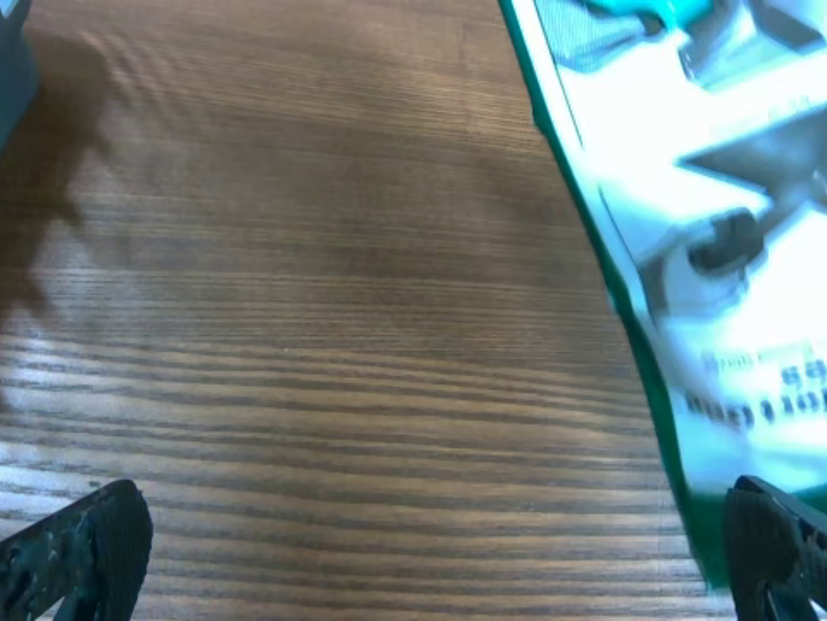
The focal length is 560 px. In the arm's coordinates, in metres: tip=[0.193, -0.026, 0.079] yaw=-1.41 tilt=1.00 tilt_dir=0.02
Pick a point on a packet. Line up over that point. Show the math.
Packet: at (765, 126)
Going straight down, the gripper lands at: (370, 566)
Error right in the image: about 0.061 m
Error up in the image: about 0.072 m
Image right, in the arm's axes = (cos(yaw), sin(yaw)) = (cos(-1.41), sin(-1.41)) = (0.160, -0.987)
Image up, in the arm's axes = (-sin(yaw), cos(yaw)) = (0.987, 0.160)
Move = error right * image right + error up * image up = 0.061 * (0.160, -0.987) + 0.072 * (0.987, 0.160) = (0.081, -0.049) m
Target = tip + move = (0.193, -0.026) + (0.081, -0.049) = (0.274, -0.075) m
Distance to move = sqrt(0.081^2 + (-0.049)^2) = 0.095 m
Lined up already (within 0.02 m)? 0.095 >= 0.02, so no
